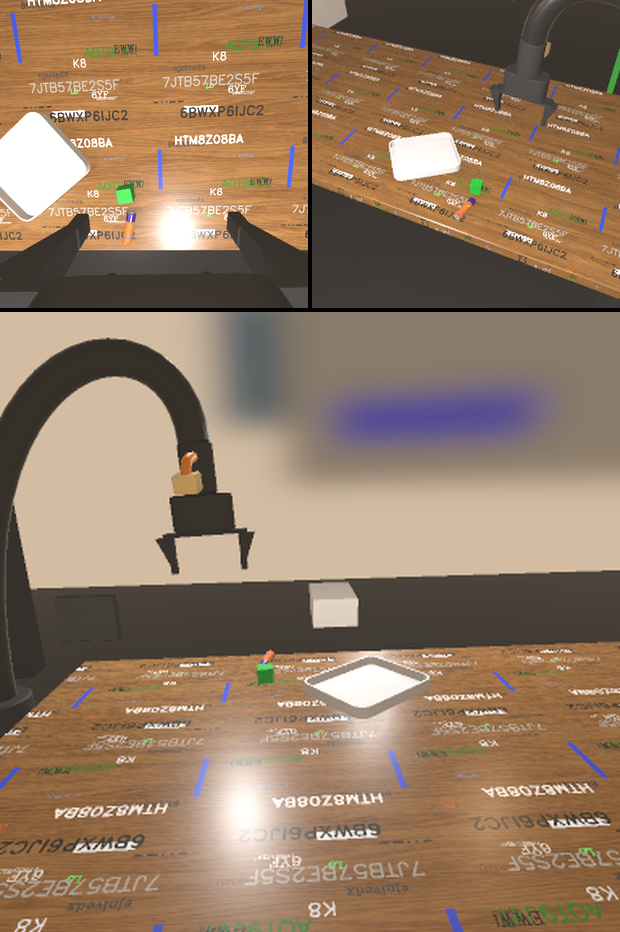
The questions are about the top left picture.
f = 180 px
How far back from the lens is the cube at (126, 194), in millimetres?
The depth is 320 millimetres.

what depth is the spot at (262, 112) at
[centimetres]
Maybe 30.6 centimetres.

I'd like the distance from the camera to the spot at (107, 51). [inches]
12.1 inches, roughly.

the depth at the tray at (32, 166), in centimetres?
Its depth is about 34.8 centimetres.

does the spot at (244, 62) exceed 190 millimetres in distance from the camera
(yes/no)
yes

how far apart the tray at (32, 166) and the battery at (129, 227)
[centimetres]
I'd say 21.9 centimetres.

